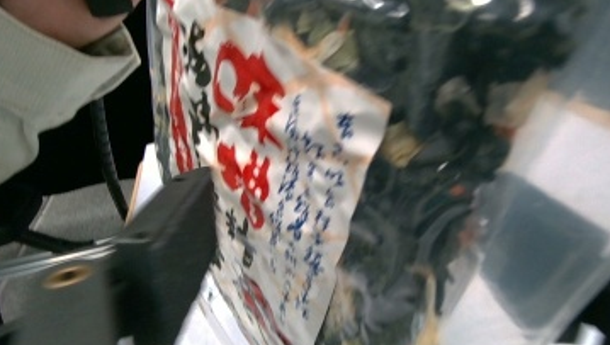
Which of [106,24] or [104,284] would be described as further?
[106,24]

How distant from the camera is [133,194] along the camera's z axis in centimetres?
37.0

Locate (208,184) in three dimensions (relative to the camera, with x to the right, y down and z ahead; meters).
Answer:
(-0.022, 0.003, 0.085)

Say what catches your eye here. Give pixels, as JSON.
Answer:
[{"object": "bag", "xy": [349, 155]}]

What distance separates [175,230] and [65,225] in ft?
5.38

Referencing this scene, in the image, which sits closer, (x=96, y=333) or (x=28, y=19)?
(x=96, y=333)

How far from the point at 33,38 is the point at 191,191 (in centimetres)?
19.7

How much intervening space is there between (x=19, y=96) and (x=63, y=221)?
1457 millimetres

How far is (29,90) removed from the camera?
0.750 ft

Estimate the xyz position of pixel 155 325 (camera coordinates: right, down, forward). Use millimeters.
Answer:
(-26, 27, 65)

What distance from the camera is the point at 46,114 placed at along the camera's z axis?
0.25 meters

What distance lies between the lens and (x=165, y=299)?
6.5 centimetres

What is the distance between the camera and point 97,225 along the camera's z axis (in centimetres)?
141.4

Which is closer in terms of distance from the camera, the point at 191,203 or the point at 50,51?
the point at 191,203

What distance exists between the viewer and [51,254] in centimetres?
123.0

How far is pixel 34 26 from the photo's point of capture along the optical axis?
207 millimetres

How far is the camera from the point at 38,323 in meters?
0.05

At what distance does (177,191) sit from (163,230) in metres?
0.02
